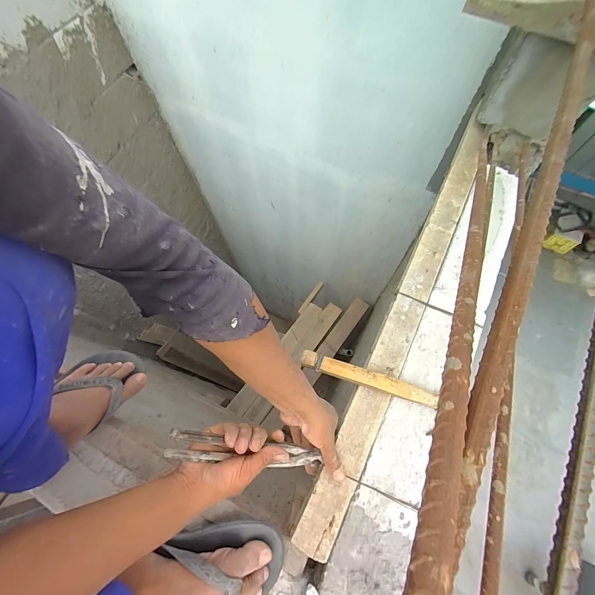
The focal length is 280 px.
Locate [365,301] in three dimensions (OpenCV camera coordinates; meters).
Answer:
(0.458, 0.026, 1.848)

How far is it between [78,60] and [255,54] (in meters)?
0.649

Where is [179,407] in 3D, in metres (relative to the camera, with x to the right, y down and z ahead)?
(-0.459, 0.427, 1.074)

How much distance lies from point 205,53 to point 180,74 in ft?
0.642

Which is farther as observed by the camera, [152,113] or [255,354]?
[152,113]

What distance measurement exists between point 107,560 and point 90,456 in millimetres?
240

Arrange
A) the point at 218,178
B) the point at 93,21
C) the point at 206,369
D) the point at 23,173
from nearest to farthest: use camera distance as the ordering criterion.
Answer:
the point at 23,173 < the point at 93,21 < the point at 218,178 < the point at 206,369

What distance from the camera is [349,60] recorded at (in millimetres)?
793

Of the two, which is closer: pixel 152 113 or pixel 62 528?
pixel 62 528

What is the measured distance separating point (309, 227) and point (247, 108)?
63.1 centimetres

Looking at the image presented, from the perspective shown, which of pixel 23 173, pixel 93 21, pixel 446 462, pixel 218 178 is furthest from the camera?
pixel 218 178

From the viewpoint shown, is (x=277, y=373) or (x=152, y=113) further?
(x=152, y=113)

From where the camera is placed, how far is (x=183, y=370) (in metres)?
2.280

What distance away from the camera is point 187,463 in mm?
351

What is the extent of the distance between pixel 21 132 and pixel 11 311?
0.110 metres

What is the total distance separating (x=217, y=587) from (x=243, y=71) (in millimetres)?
1297

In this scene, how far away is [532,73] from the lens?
0.534 m

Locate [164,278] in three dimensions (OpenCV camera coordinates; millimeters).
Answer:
(-114, -16, 235)

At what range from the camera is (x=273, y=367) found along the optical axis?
1.089ft

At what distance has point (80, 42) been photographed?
95.7cm

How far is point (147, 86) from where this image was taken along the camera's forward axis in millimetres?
1202

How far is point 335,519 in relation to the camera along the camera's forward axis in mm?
390

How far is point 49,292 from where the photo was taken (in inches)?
7.82
